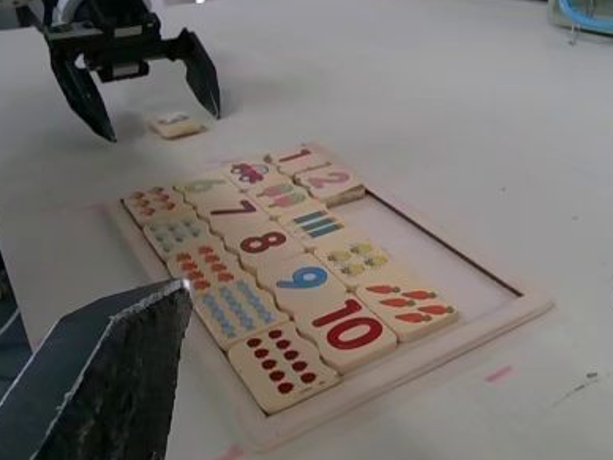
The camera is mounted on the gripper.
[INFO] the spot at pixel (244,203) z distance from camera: 32.3 centimeters
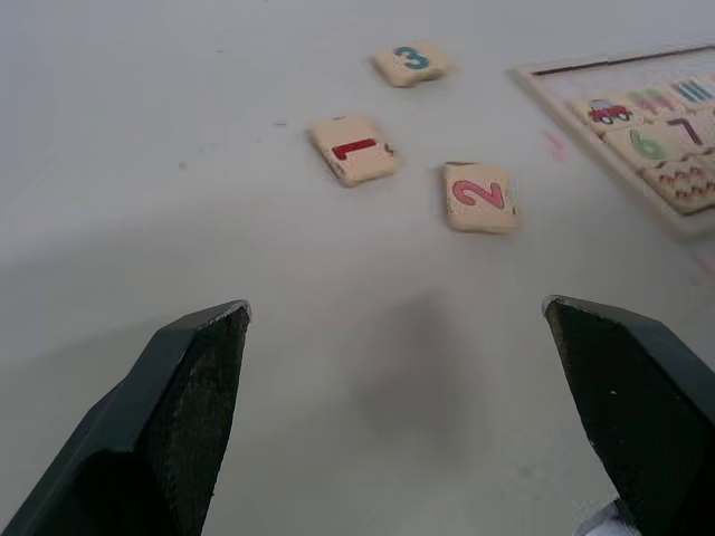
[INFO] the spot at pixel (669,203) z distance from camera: 20.1 centimeters
